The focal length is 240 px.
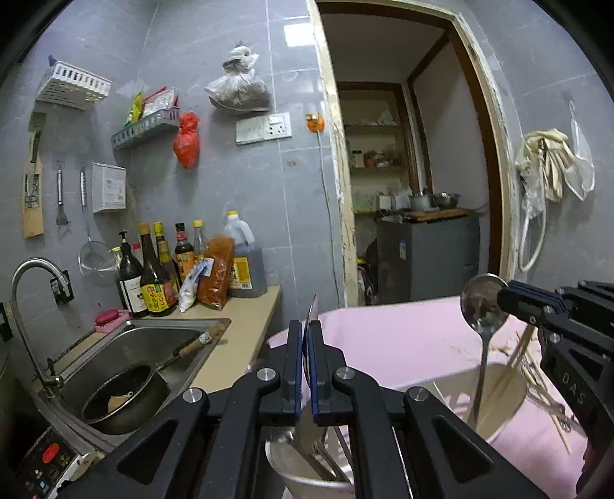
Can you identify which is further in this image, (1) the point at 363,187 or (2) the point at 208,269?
(1) the point at 363,187

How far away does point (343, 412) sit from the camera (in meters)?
0.065

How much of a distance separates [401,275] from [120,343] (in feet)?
4.290

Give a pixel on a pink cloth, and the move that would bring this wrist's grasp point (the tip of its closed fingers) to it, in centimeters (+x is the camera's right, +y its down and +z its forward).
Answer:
[384, 338], offset (14.2, 8.9, 25.4)

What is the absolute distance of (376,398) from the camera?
65mm

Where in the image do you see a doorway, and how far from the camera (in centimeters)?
(415, 173), 175.4 centimeters

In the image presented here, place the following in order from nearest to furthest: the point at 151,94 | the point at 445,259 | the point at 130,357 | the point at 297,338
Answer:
the point at 297,338
the point at 130,357
the point at 151,94
the point at 445,259

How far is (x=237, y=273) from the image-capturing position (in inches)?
25.82

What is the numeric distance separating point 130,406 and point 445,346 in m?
0.544

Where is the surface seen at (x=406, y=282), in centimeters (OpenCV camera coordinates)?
(55.4, 8.2, 119.1)

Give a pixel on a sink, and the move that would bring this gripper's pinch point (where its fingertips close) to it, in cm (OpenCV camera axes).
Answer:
(154, 346), offset (-39.2, 17.1, 37.6)

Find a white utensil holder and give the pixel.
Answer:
[292,466]

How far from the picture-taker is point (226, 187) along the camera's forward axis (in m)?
0.692

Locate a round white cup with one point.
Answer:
[506, 401]

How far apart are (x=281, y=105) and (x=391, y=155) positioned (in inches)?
62.73

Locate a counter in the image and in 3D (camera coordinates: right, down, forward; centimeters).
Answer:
[238, 338], at (-13.4, 14.6, 46.0)

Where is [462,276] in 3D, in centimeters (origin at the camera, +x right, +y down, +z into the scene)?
(90.8, 5.4, 113.2)

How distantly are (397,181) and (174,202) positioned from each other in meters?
1.892

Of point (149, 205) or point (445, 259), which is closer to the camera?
point (149, 205)

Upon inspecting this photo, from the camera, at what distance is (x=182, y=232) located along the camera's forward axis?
0.688 metres

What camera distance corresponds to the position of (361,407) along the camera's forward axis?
0.201ft

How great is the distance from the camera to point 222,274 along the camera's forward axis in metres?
0.619

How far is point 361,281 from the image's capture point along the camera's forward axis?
1.668 meters
